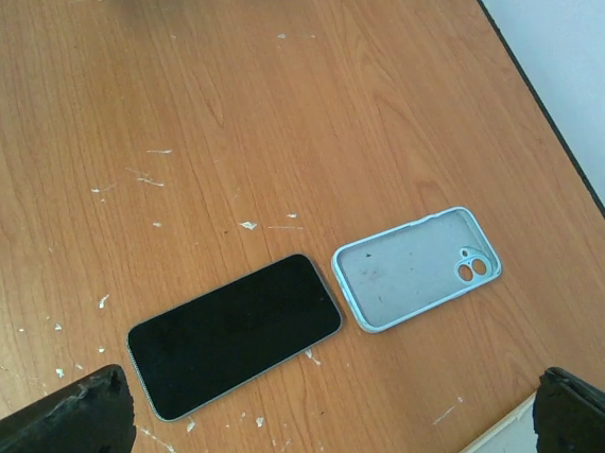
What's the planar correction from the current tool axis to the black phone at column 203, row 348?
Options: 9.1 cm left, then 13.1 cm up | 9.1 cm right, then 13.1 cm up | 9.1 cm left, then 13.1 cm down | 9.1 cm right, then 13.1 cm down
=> 9.1 cm left, then 13.1 cm down
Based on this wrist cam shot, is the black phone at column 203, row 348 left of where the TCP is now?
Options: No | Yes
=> Yes
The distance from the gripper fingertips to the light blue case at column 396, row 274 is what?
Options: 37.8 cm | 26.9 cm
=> 26.9 cm
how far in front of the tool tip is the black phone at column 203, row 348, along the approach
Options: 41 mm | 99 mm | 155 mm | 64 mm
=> 155 mm
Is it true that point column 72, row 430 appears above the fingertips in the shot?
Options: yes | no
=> no
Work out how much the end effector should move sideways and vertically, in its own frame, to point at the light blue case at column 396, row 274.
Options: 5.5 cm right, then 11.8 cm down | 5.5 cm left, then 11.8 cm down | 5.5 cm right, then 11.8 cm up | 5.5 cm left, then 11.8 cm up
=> 5.5 cm right, then 11.8 cm down
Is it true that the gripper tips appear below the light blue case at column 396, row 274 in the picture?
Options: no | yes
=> yes
